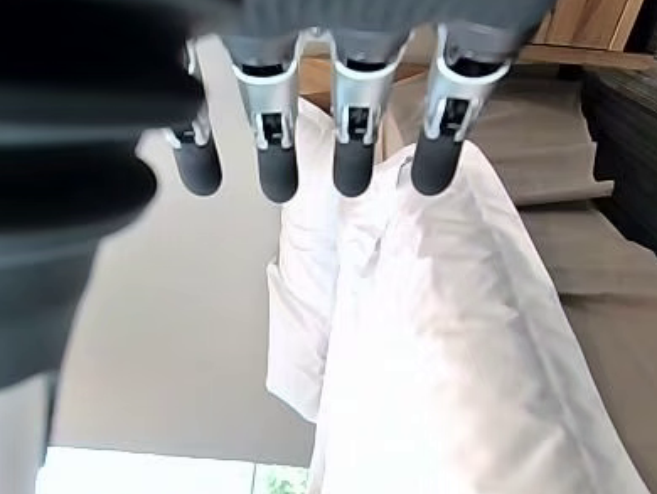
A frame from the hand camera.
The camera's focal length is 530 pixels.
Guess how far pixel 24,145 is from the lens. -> Pixel 24,145 sits about 0.06 metres away.
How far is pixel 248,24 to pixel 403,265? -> 0.69 metres or so.
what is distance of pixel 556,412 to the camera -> Looks like 0.49 metres.
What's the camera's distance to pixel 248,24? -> Depth: 0.08 metres.
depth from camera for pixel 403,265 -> 0.76 metres or so.
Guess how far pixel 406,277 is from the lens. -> 0.74 metres from the camera.
